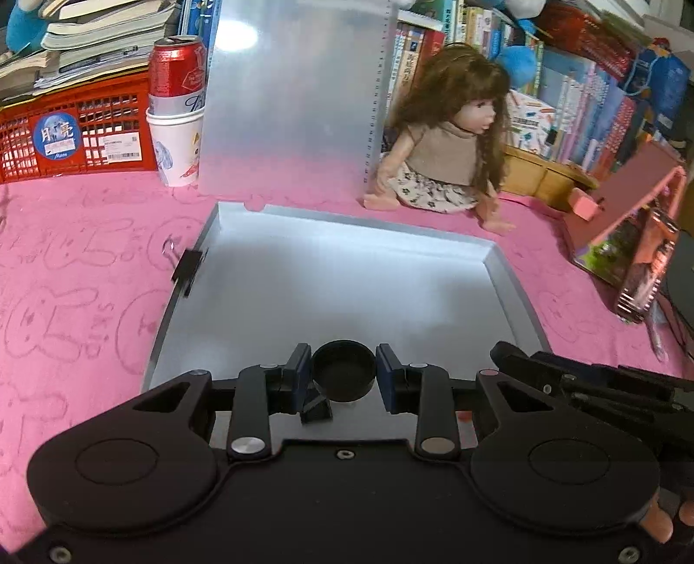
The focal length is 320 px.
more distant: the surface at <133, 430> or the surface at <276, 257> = the surface at <276, 257>
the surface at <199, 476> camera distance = 4.7 centimetres
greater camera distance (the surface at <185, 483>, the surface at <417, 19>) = the surface at <417, 19>
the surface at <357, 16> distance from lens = 31.3 centimetres
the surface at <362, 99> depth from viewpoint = 36.4 centimetres
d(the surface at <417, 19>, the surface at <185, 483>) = 49.2 centimetres
